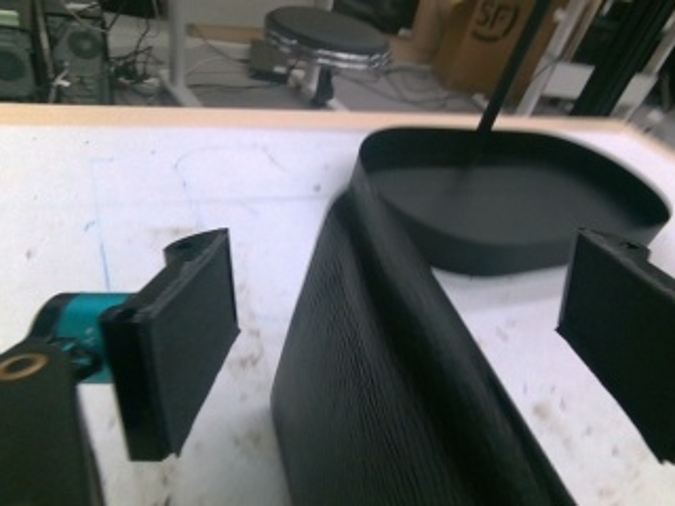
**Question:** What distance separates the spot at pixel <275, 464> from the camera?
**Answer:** Maybe 18.2 cm.

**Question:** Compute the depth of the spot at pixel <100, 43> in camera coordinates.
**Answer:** Roughly 135.1 cm from the viewpoint.

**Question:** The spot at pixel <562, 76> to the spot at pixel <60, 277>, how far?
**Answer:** About 233.4 cm, straight-line.

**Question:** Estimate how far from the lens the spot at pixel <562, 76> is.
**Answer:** About 206.6 cm from the camera.

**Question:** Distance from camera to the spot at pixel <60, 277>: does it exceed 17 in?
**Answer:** No.

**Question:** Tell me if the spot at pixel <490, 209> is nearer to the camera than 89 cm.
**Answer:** Yes.

